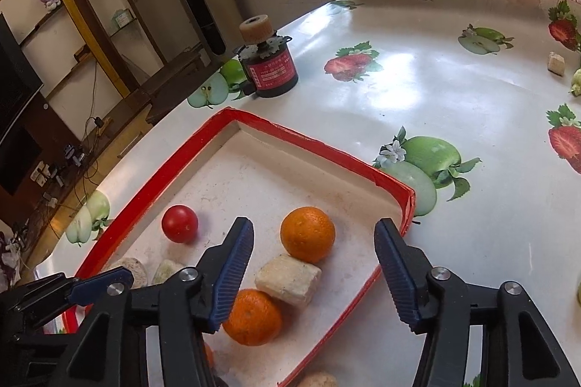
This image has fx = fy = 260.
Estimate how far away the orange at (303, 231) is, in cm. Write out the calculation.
Physical size ≈ 3.4 cm
Endpoints: (280, 224), (334, 242)
Size in pixels = √((334 − 280)² + (242 − 224)²) = 57 px
Distance = focal length × physical size / size in pixels = 260 × 3.4 / 57 = 15.5 cm
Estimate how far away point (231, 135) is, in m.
0.268
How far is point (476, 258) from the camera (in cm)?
13.6
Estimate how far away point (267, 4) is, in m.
1.648
